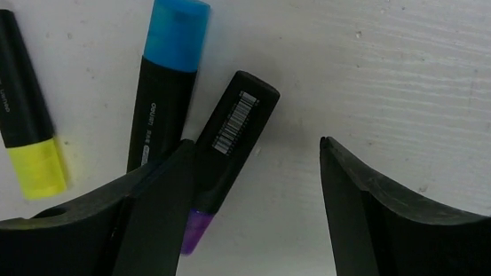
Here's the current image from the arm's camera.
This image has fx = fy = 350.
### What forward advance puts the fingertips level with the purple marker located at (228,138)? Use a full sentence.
The along-axis distance from the fingertips to the purple marker located at (228,138) works out to 12 mm.

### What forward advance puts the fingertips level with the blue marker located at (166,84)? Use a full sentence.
The along-axis distance from the fingertips to the blue marker located at (166,84) works out to 29 mm.

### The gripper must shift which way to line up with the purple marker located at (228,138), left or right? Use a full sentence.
To reach the purple marker located at (228,138), the hand has to go left.

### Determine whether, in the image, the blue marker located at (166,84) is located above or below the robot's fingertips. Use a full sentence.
The blue marker located at (166,84) appears above the robot's fingertips in the image.

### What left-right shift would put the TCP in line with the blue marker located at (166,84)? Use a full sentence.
To line the gripper up with the blue marker located at (166,84), it needs to move 43 mm left.

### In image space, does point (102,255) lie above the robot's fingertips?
No.

